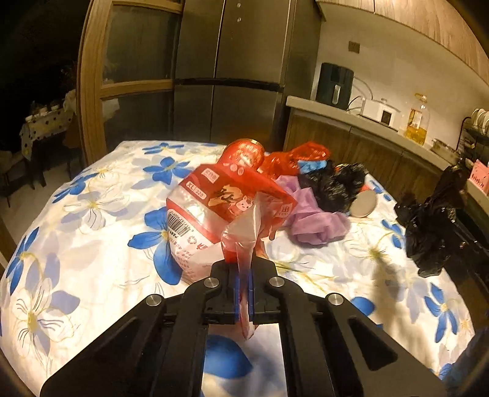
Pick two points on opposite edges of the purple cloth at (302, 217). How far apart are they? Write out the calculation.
Physical size ≈ 4.5 cm
Edge pixels: (291, 232), (316, 200)
Size in pixels = √((316 − 291)² + (232 − 200)²) = 41 px
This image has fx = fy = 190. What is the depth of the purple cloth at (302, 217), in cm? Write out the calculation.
Depth = focal length × physical size ÷ size in pixels = 190 × 4.5 ÷ 41 = 20.9 cm
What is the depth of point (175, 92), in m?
0.999
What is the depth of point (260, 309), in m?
0.064
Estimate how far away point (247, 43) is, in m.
0.655
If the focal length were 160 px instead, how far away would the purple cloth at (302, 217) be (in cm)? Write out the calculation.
Depth = focal length × physical size ÷ size in pixels = 160 × 4.5 ÷ 41 = 17.6 cm
